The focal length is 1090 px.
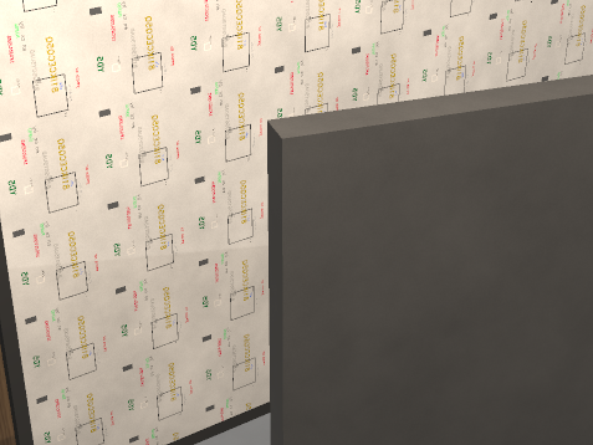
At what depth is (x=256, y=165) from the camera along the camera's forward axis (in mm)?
707

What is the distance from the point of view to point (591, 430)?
589mm

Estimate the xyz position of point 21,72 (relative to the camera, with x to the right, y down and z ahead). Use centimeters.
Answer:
(-14.9, -8.1, 58.5)

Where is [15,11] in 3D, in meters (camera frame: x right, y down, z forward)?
(-0.148, -0.111, 0.569)

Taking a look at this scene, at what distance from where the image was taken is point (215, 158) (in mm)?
685

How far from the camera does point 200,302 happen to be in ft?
2.386

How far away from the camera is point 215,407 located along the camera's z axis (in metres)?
0.776

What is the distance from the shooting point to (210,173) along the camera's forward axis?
0.688 metres

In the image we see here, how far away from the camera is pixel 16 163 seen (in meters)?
0.606

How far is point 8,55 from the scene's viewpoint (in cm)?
57.7

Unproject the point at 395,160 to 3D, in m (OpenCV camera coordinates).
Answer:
(0.042, -0.026, 0.467)

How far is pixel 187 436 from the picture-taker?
2.533 feet
